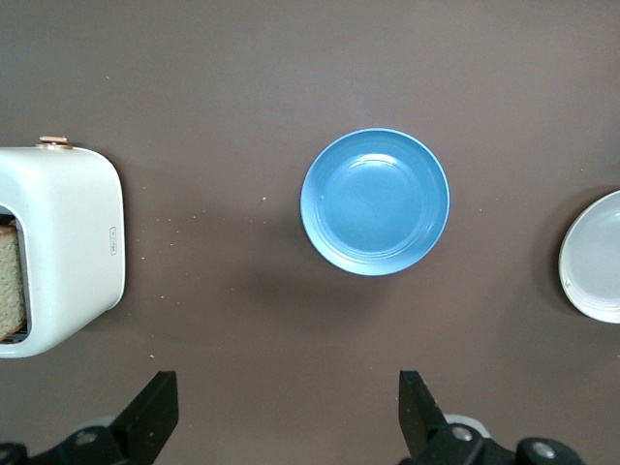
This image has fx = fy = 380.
Q1. Relative move from jaws to the white toaster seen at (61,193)? Report lengths in mm. Format: JSON Use signs: + is right and up and forward.
A1. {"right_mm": -257, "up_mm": 88, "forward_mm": 238}

Q2. To line the hand up with the blue plate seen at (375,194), how far left or right, and how far up or down? Report lengths in mm. Format: JSON Use signs: + is right and up.
A2. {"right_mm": 95, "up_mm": 89}

Q3. distance camera the blue plate
Report lengths in mm. Format: JSON
A3. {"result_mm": 519}

Q4. What depth does the camera see the brown wholegrain bread slice at? Report lengths in mm. Format: JSON
A4. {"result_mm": 381}

Q5. Whether the brown wholegrain bread slice is to the gripper's right. Format: JSON
A5. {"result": false}

